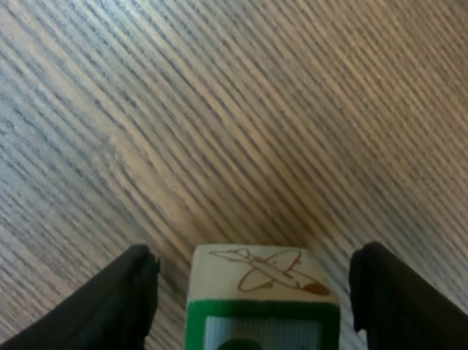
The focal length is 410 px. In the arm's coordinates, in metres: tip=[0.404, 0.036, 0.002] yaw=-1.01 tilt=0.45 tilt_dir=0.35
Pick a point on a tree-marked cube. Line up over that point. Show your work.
Tree-marked cube: pixel (263, 303)
Where the gripper would land: (255, 268)
Error right in the image ~ -0.001 m
Error up in the image ~ 0.000 m
Image right, in the arm's axes = (cos(yaw), sin(yaw)) = (cos(-1.01), sin(-1.01)) = (0.532, -0.847)
Image up, in the arm's axes = (-sin(yaw), cos(yaw)) = (0.847, 0.532)
Move = error right * image right + error up * image up = -0.001 * (0.532, -0.847) + 0.000 * (0.847, 0.532) = (-0.001, 0.001) m
Goal = tip + move = (0.404, 0.036) + (-0.001, 0.001) = (0.403, 0.037) m
Length of the move = sqrt((-0.001)**2 + 0.001**2) = 0.001 m
Already lined up (within 0.02 m)? 0.001 < 0.02, so yes
